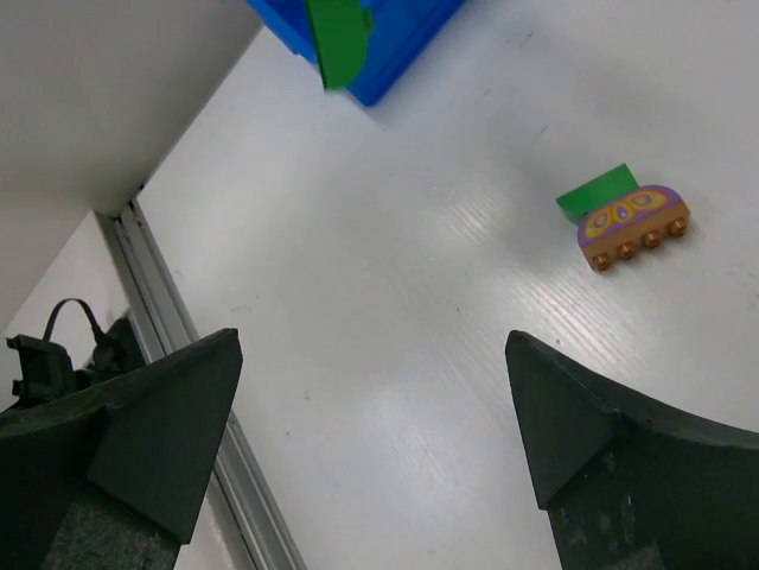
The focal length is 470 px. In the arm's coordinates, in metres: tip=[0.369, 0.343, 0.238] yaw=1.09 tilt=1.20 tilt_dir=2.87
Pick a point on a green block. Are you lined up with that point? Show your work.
Green block: at (605, 189)
Spot straight below the gripper: (528, 382)
Offset right in the image ≈ 0.067 m
Offset up in the image ≈ 0.117 m
Image right, in the arm's axes = (cos(yaw), sin(yaw)) = (cos(1.09), sin(1.09)) = (0.462, 0.887)
Image up, in the arm's axes = (-sin(yaw), cos(yaw)) = (-0.887, 0.462)
Move = offset right × image right + offset up × image up = 0.067 × (0.462, 0.887) + 0.117 × (-0.887, 0.462) = (-0.073, 0.113) m
Target = tip + move = (0.369, 0.343) + (-0.073, 0.113) = (0.296, 0.456) m
Length of the move = √((-0.073)² + 0.113²) = 0.135 m
Lined up (within 0.02 m)? 0.135 ≥ 0.02, so no
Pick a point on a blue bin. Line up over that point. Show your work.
Blue bin: at (407, 24)
Spot straight below the gripper: (528, 382)
Offset right in the image ≈ -0.067 m
Offset up in the image ≈ 0.304 m
Image right, in the arm's axes = (cos(yaw), sin(yaw)) = (cos(1.09), sin(1.09)) = (0.462, 0.887)
Image up, in the arm's axes = (-sin(yaw), cos(yaw)) = (-0.887, 0.462)
Move = offset right × image right + offset up × image up = -0.067 × (0.462, 0.887) + 0.304 × (-0.887, 0.462) = (-0.301, 0.081) m
Target = tip + move = (0.369, 0.343) + (-0.301, 0.081) = (0.068, 0.424) m
Length of the move = √((-0.301)² + 0.081²) = 0.312 m
Lined up already (within 0.02 m)? 0.312 ≥ 0.02, so no
